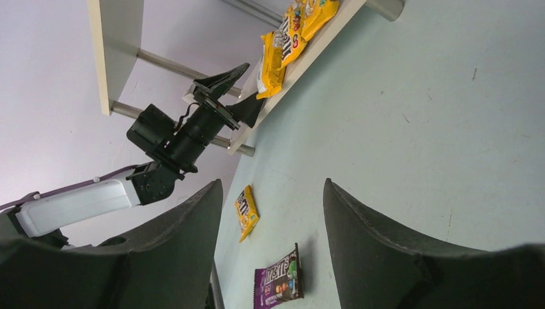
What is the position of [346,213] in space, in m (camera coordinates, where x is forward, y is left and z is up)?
(0.100, -0.026, -0.021)

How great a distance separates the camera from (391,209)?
0.253m

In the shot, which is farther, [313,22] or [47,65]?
[47,65]

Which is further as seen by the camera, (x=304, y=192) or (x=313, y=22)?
(x=304, y=192)

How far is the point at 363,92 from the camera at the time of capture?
1.148 feet

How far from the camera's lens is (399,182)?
254mm

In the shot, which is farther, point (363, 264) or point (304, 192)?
point (304, 192)

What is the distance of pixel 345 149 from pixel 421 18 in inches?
6.44

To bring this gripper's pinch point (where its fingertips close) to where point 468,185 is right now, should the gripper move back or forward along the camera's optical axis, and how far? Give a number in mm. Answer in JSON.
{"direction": "forward", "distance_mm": 47}

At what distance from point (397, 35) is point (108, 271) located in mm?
361

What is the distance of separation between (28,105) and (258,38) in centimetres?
63.0

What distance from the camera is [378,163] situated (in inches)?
11.30

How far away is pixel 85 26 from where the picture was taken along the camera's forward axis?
697 mm

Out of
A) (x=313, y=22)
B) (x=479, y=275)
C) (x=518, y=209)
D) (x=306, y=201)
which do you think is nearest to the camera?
(x=479, y=275)

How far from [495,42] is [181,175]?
0.447m

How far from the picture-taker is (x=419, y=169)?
0.239 meters

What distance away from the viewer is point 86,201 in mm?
455

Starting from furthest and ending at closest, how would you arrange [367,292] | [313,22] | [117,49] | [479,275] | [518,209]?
[117,49] > [313,22] > [518,209] > [367,292] > [479,275]

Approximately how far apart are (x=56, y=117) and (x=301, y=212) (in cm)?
70.1

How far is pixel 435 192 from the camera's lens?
218 mm

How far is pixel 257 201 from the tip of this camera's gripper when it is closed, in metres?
0.439

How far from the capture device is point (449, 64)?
0.795 ft

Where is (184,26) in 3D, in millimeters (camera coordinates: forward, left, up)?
(768, 253, 358)

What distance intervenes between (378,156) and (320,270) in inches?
5.77

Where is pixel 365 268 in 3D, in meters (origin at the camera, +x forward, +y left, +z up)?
(0.080, -0.026, -0.033)

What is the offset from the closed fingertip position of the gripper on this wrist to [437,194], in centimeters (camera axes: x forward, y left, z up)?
(6.6, -12.9, -1.4)

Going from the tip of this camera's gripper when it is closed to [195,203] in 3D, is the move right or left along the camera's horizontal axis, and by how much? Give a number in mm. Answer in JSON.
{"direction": "left", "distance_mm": 29}
